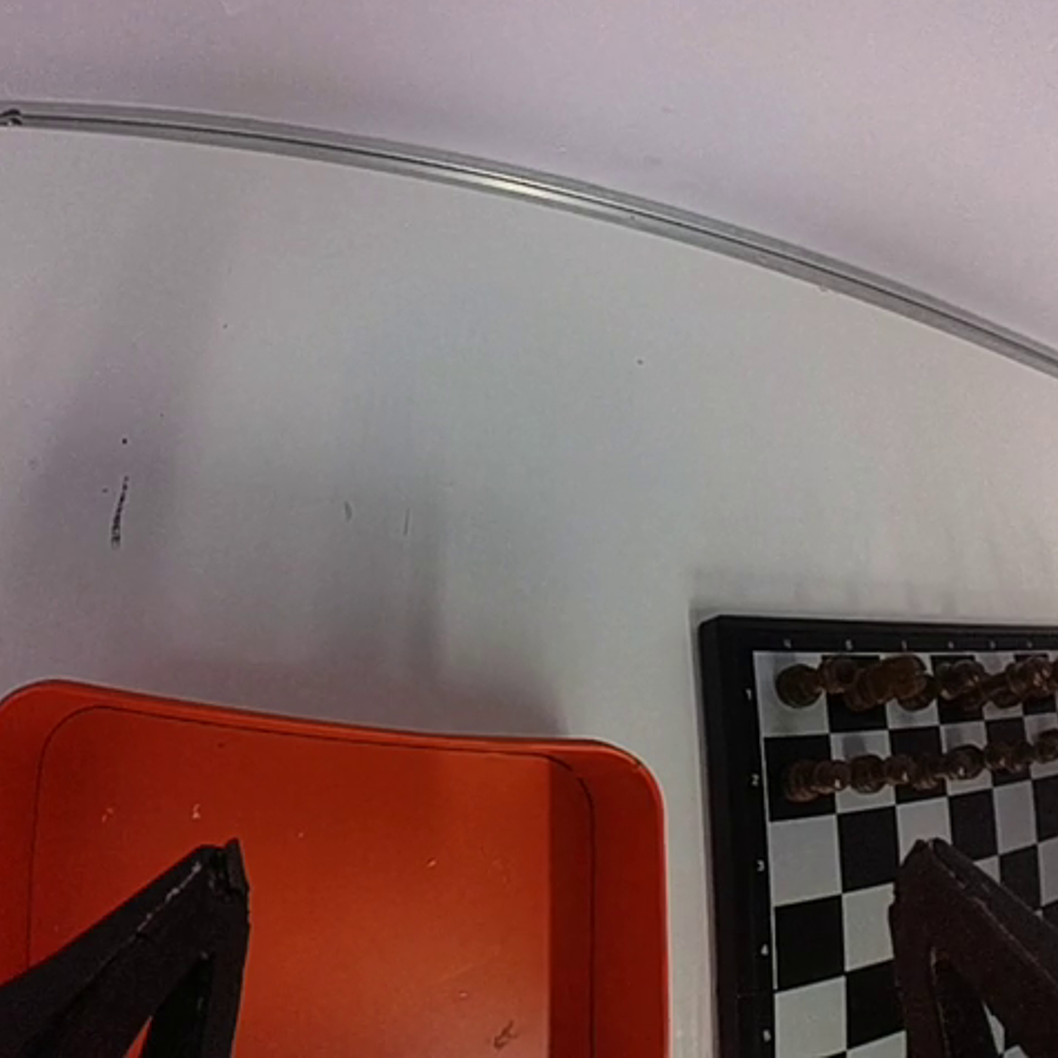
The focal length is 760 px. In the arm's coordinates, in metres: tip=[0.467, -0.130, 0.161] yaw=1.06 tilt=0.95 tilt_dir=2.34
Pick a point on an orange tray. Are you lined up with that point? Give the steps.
Orange tray: at (462, 892)
Where the gripper would land if lowered vertically: (395, 871)
Gap right in the picture: about 0.022 m
Gap up in the picture: about -0.006 m
Picture right, in the arm's axes = (cos(yaw), sin(yaw)) = (cos(1.06), sin(1.06)) = (0.489, 0.872)
Picture up, in the arm's axes = (-sin(yaw), cos(yaw)) = (-0.872, 0.489)
Move = gap right * picture right + gap up * picture up = 0.022 * (0.489, 0.872) + (-0.006) * (-0.872, 0.489) = (0.016, 0.016) m
New position = tip + move = (0.467, -0.130) + (0.016, 0.016) = (0.483, -0.114) m
Length of the move = sqrt(0.016^2 + 0.016^2) = 0.023 m
Lined up (within 0.02 m)? 0.023 >= 0.02, so no
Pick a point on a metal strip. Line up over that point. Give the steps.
Metal strip: at (664, 221)
Where the gripper would land if lowered vertically: (395, 871)
Gap right in the picture: about 0.113 m
Gap up in the picture: about 0.322 m
Picture right, in the arm's axes = (cos(yaw), sin(yaw)) = (cos(1.06), sin(1.06)) = (0.489, 0.872)
Picture up, in the arm's axes = (-sin(yaw), cos(yaw)) = (-0.872, 0.489)
Move = gap right * picture right + gap up * picture up = 0.113 * (0.489, 0.872) + 0.322 * (-0.872, 0.489) = (-0.226, 0.256) m
New position = tip + move = (0.467, -0.130) + (-0.226, 0.256) = (0.241, 0.126) m
Length of the move = sqrt((-0.226)^2 + 0.256^2) = 0.341 m
Already lined up (within 0.02 m)? 0.341 >= 0.02, so no
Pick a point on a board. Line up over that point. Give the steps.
Board: at (802, 869)
Where the gripper would land if lowered vertically: (395, 871)
Gap right in the picture: about 0.144 m
Gap up in the picture: about -0.002 m
Picture right, in the arm's axes = (cos(yaw), sin(yaw)) = (cos(1.06), sin(1.06)) = (0.489, 0.872)
Picture up, in the arm's axes = (-sin(yaw), cos(yaw)) = (-0.872, 0.489)
Move = gap right * picture right + gap up * picture up = 0.144 * (0.489, 0.872) + (-0.002) * (-0.872, 0.489) = (0.072, 0.125) m
New position = tip + move = (0.467, -0.130) + (0.072, 0.125) = (0.539, -0.005) m
Length of the move = sqrt(0.072^2 + 0.125^2) = 0.144 m
Already lined up (within 0.02 m)? 0.144 >= 0.02, so no
